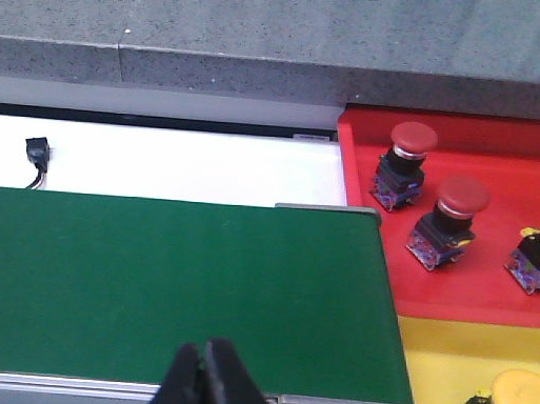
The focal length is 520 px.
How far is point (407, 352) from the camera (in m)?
0.387
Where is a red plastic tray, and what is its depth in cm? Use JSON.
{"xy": [495, 149], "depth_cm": 52.9}
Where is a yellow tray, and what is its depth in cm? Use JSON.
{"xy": [455, 358], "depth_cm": 38.4}
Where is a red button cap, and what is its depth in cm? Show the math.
Location: (416, 137)
Endpoints: (392, 137), (437, 137)
Span in pixels = 437 − 392 = 45 px
True span ≈ 3.6 cm
Distance = focal length × true span / span in pixels = 520 × 3.6 / 45 = 41.6 cm
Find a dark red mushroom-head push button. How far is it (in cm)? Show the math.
Location: (399, 176)
Endpoints: (389, 211), (416, 122)
Span in pixels = √((416 − 389)² + (211 − 122)²) = 93 px
True span ≈ 8.1 cm
Distance = focal length × true span / span in pixels = 520 × 8.1 / 93 = 45.3 cm
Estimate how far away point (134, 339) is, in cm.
31.5
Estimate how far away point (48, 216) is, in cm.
37.9
